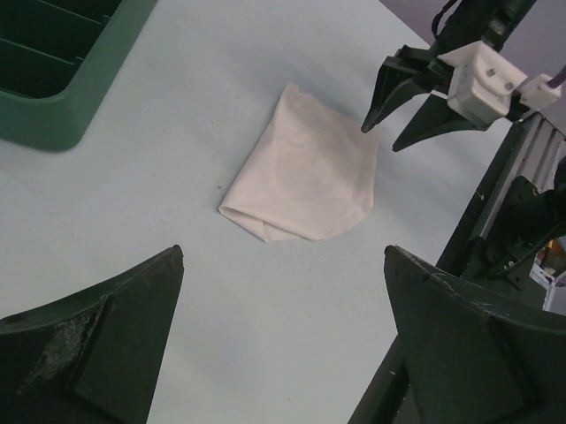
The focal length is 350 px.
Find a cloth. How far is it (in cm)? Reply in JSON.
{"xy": [303, 185], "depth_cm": 40.7}
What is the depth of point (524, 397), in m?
0.065
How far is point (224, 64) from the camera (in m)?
0.447
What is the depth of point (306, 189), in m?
0.405
